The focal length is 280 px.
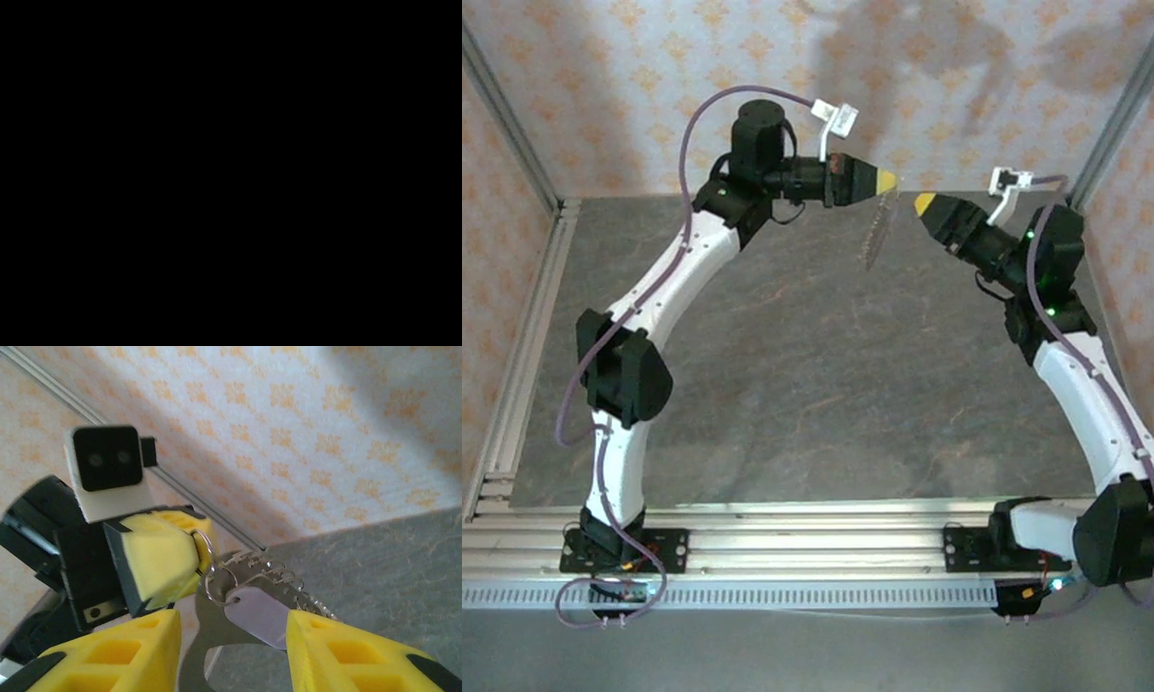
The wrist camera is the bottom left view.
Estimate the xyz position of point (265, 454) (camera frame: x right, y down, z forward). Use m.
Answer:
(0.070, -0.139, 0.629)

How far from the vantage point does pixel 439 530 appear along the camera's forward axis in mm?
488

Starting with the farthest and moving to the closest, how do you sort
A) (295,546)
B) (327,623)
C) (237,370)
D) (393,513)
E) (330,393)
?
(295,546) → (393,513) → (237,370) → (330,393) → (327,623)

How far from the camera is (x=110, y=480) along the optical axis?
188mm

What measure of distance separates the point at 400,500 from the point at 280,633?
1.709 ft

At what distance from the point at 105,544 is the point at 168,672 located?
0.12m

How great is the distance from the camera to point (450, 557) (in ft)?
1.45

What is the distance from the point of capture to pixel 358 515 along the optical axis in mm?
640

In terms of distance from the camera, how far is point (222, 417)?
1.965ft

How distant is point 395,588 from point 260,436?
384mm

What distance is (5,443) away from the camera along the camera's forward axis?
710mm

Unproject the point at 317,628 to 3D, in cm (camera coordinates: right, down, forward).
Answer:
(2.2, 3.0, 7.5)

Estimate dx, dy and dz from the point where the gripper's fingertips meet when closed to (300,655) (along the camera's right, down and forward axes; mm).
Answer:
(18, 3, -16)

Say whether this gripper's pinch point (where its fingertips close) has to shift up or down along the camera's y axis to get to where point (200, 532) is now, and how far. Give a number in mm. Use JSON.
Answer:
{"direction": "up", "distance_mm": 28}

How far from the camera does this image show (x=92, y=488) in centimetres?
18.1

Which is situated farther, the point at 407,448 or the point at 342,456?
the point at 342,456

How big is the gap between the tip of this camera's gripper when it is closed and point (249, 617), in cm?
3.7

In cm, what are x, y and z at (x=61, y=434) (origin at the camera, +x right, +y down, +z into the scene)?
(-47.9, -22.9, 77.7)

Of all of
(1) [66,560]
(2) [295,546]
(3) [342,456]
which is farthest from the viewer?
(2) [295,546]

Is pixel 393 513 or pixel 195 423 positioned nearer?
pixel 393 513

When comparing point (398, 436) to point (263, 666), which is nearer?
point (398, 436)

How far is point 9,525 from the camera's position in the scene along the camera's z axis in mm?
233

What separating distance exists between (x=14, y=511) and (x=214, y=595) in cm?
20.1

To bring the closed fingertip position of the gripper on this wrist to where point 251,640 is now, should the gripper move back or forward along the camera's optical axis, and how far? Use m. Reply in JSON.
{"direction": "forward", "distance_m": 0.040}

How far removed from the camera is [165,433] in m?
0.74

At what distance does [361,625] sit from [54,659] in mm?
525

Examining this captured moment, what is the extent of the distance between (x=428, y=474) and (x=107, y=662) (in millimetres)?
552
